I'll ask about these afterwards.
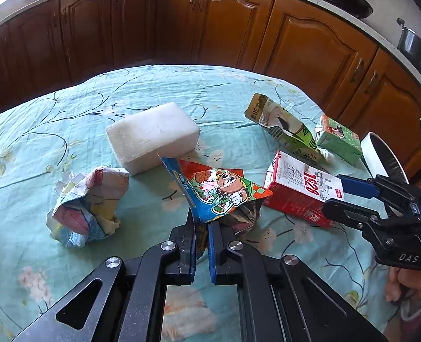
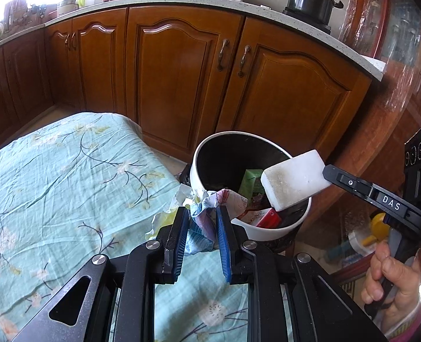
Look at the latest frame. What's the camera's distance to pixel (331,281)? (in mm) It's 51 mm away.
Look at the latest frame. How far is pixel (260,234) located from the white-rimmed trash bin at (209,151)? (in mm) Looks like 161 mm.
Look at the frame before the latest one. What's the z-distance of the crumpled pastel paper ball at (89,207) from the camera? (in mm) It's 97 mm away.
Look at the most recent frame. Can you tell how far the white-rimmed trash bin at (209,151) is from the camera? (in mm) It's about 303 mm away.
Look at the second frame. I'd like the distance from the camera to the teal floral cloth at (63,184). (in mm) The camera is 202 mm from the teal floral cloth at (63,184).
